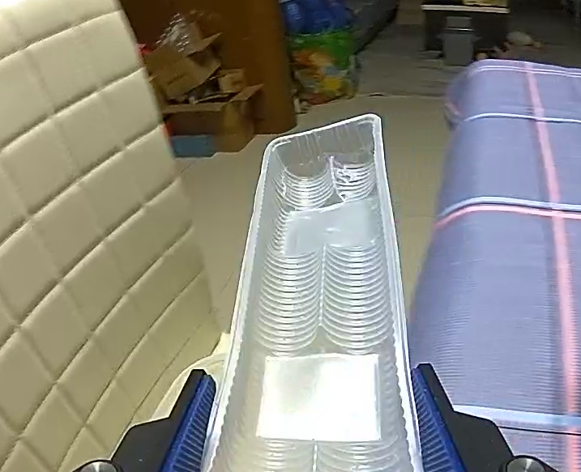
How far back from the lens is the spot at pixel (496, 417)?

Roughly 18.5 cm.

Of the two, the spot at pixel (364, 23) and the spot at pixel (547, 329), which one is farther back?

The spot at pixel (364, 23).

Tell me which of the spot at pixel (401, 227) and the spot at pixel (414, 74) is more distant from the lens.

The spot at pixel (414, 74).

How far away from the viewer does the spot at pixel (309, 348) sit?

Roughly 14.9 cm.

